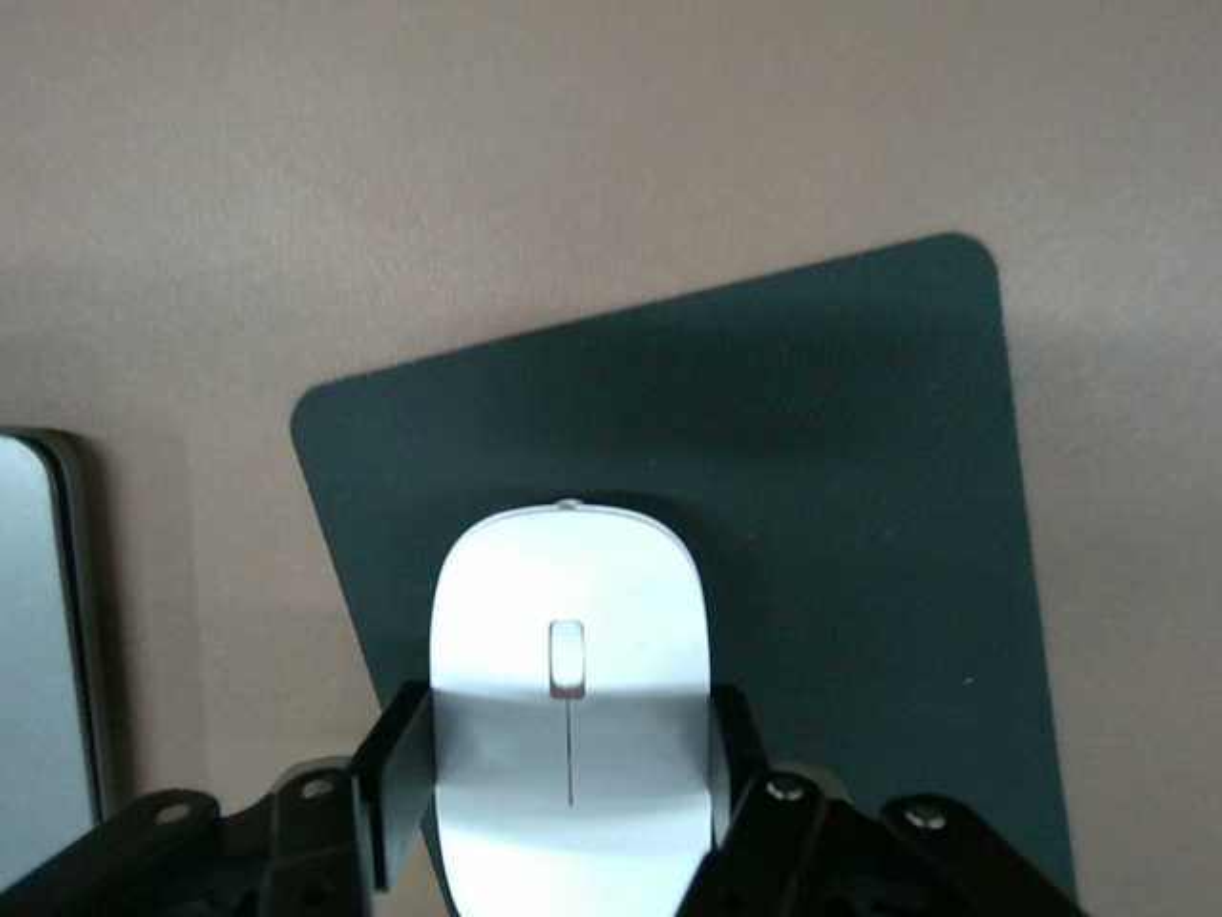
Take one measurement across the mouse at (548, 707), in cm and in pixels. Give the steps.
Physical span: about 5.4 cm
Endpoints: (434, 709), (709, 706)
Span in the image = sqrt((709 - 434)^2 + (709 - 706)^2) = 275 px
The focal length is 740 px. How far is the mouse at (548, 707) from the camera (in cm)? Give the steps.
Distance from the camera = focal length * physical span / span in the image = 740 * 5.4 / 275 = 14.5 cm
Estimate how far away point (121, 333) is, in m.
0.165
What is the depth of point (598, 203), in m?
0.161
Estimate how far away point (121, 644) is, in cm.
17.9
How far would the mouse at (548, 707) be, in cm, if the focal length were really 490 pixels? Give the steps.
Distance from the camera = focal length * physical span / span in the image = 490 * 5.4 / 275 = 9.6 cm
